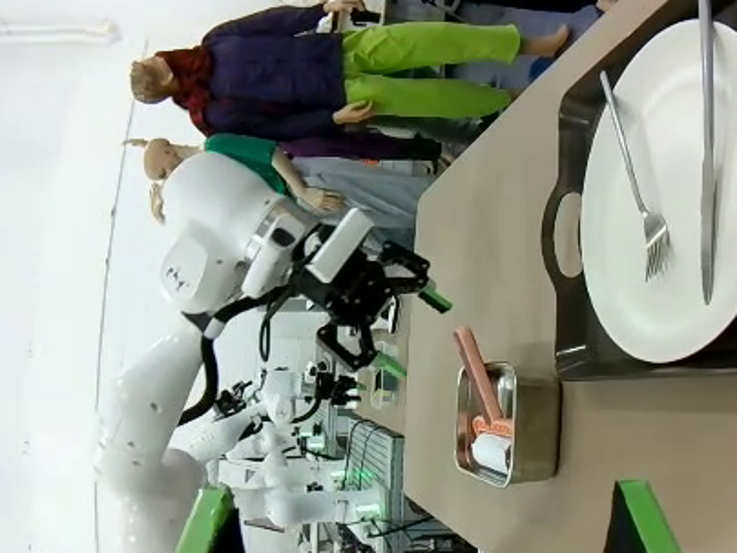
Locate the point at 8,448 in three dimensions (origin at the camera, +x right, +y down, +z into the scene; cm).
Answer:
(-247.5, 110.3, 392.8)

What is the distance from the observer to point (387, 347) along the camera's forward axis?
2395 millimetres

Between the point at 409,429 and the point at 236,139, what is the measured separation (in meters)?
1.50

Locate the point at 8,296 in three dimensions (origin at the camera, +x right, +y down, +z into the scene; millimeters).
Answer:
(-2462, 96, 4049)

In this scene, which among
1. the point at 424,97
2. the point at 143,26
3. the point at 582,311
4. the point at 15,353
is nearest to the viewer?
the point at 582,311

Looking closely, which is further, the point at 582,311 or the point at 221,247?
the point at 221,247

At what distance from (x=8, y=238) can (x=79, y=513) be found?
191.9 cm

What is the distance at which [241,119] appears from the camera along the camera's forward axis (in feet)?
7.72

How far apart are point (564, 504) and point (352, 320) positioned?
29.0 cm

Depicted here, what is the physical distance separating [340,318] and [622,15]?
1.400 feet

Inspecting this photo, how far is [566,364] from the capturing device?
1.943 ft

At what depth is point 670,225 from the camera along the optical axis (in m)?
0.47

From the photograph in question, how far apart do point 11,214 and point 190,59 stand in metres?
2.59

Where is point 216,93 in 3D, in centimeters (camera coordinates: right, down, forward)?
(-55.7, -66.0, 229.3)

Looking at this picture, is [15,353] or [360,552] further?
[15,353]

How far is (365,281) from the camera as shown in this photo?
2.294ft

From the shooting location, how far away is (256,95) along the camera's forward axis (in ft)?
7.57

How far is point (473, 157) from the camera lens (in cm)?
101.8

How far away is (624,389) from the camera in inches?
20.72

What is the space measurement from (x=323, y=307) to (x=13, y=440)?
4.16 metres

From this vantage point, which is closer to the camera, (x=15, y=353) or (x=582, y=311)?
(x=582, y=311)

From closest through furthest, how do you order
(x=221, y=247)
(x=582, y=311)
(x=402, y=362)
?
(x=582, y=311) → (x=221, y=247) → (x=402, y=362)

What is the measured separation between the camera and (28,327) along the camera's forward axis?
406.6 cm
